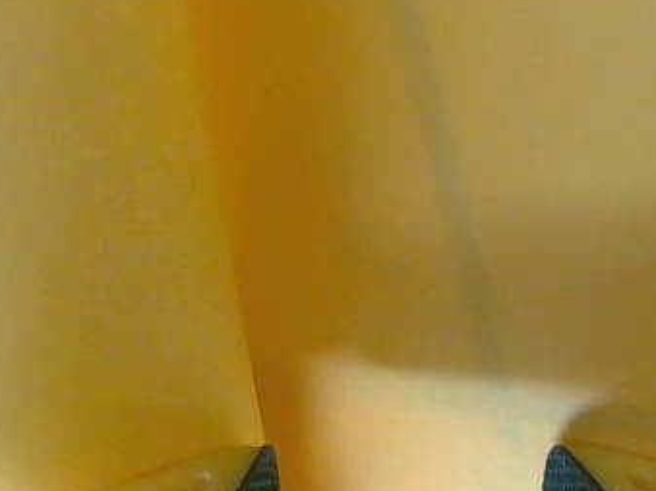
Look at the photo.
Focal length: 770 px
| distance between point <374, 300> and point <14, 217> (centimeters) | 4.3 |
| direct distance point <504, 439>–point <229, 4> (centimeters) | 6.3 |
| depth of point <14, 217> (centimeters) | 8.4 |
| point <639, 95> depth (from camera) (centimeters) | 7.1 |
